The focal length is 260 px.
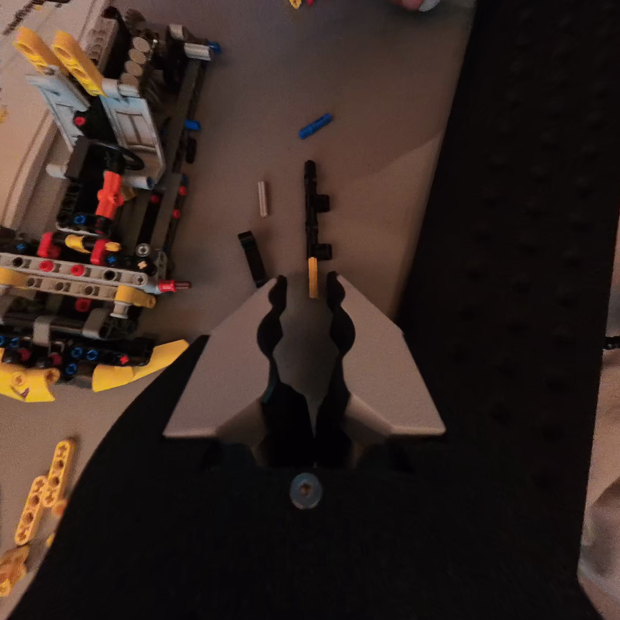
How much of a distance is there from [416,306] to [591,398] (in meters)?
0.090

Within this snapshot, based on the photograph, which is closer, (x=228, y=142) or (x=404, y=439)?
(x=404, y=439)

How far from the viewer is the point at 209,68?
18.4 centimetres

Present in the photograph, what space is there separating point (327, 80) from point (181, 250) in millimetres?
154

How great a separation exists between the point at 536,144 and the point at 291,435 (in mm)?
212

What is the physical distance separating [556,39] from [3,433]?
15.60 inches

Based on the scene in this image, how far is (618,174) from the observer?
0.469 ft

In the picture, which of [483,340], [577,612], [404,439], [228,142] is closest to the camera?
[577,612]

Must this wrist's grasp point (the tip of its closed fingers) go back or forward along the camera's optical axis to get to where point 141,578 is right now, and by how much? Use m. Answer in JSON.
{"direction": "back", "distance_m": 0.113}

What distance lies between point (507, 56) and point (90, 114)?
240mm

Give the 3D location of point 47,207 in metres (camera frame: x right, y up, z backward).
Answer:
(-0.169, 0.066, -0.167)

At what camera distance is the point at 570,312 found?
0.427 feet

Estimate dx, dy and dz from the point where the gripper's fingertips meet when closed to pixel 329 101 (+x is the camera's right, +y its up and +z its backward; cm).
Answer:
(1.3, 12.8, -2.5)

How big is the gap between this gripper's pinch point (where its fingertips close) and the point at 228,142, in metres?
0.113

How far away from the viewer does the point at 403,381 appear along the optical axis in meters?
0.077

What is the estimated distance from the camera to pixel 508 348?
5.02 inches

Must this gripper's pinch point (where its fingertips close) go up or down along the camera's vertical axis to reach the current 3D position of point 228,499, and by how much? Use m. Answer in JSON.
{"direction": "down", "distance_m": 0.050}

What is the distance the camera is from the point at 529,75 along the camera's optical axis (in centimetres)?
15.5

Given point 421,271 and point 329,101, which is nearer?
point 421,271

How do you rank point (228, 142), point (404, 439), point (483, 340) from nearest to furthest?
point (404, 439) < point (483, 340) < point (228, 142)

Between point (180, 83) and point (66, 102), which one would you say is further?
point (180, 83)

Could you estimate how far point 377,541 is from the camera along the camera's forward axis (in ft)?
0.143

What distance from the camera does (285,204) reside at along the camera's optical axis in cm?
16.6

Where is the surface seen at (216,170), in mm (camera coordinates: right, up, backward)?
(-61, 91, -170)

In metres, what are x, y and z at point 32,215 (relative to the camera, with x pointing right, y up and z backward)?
(-0.177, 0.060, -0.166)

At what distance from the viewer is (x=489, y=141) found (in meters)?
0.148

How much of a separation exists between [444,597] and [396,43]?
0.912 ft
